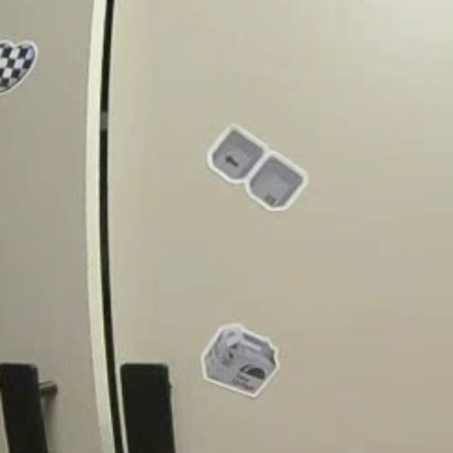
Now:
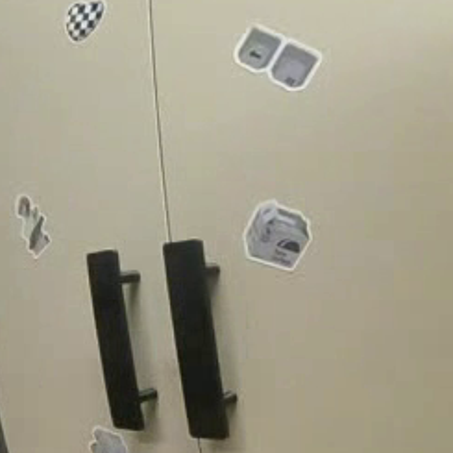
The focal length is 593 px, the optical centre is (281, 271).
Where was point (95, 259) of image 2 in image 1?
[8, 372]
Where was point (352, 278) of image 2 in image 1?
[317, 407]
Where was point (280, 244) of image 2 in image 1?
[242, 370]
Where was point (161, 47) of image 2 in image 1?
[115, 123]
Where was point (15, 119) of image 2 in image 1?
out of view
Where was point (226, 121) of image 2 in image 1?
[188, 225]
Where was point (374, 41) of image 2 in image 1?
[367, 165]
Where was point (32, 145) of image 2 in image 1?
out of view
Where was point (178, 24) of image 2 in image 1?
[139, 101]
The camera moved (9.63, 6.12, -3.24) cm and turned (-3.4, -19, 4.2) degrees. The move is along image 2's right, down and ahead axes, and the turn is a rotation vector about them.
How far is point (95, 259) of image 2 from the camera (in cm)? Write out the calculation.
In image 1: (8, 372)
Lens distortion: too large to triangulate
Depth ≈ 41.6 cm
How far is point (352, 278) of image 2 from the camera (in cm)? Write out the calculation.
In image 1: (317, 407)
Lens distortion: too large to triangulate
Depth ≈ 35.6 cm
